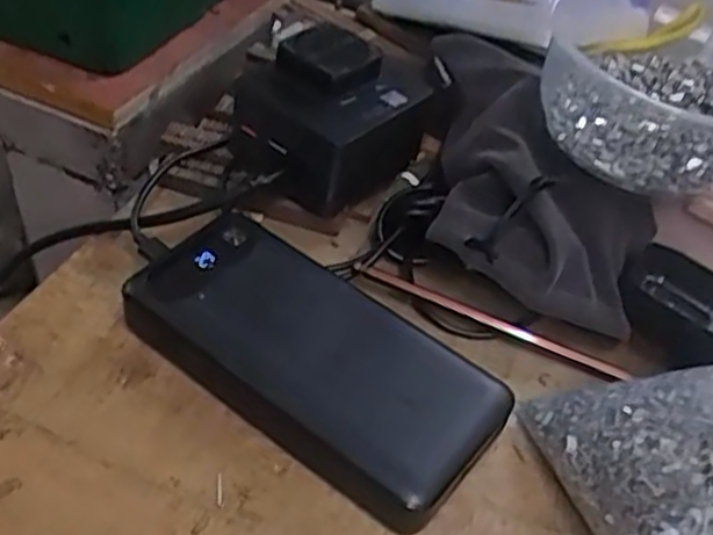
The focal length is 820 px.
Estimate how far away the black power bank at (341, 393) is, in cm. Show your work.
Endpoints: (170, 250), (467, 474)
Actual size: about 15.3 cm
Apparent size = sqrt((467 - 170)^2 + (474 - 250)^2) = 372 px
Distance from the camera = focal length * actual size / apparent size = 820 * 15.3 / 372 = 33.7 cm
